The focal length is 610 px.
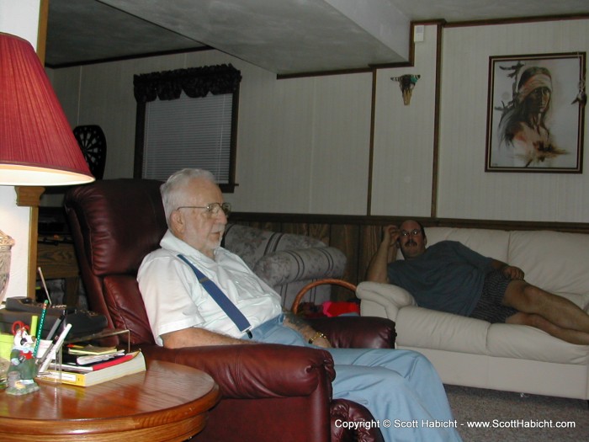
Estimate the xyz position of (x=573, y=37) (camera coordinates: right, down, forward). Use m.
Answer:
(2.05, -1.35, 4.52)

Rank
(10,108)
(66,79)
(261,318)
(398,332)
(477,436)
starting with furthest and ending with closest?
1. (66,79)
2. (398,332)
3. (477,436)
4. (261,318)
5. (10,108)

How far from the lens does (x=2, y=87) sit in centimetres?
124

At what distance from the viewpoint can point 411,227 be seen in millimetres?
4215

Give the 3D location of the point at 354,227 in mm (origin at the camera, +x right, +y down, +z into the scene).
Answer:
(503, 56, 5145)

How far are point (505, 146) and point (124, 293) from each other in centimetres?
354

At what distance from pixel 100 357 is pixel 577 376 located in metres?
2.80

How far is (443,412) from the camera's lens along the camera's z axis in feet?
6.63

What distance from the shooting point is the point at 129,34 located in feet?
18.5

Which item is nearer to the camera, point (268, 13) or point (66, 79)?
point (268, 13)

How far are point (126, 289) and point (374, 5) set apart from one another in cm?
304

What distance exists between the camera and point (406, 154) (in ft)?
16.2

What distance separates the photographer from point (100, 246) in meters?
1.98

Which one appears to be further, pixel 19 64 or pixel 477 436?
pixel 477 436

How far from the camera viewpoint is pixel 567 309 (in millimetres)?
3312

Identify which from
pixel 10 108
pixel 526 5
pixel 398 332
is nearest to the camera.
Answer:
pixel 10 108

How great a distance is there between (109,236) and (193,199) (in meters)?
0.35

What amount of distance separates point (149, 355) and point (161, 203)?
68cm

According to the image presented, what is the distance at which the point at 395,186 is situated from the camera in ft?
16.3

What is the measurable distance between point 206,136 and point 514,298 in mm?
3377

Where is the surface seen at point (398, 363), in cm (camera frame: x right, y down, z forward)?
(35, 48, 209)

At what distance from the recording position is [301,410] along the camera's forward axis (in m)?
1.63

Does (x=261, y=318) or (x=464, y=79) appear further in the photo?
(x=464, y=79)
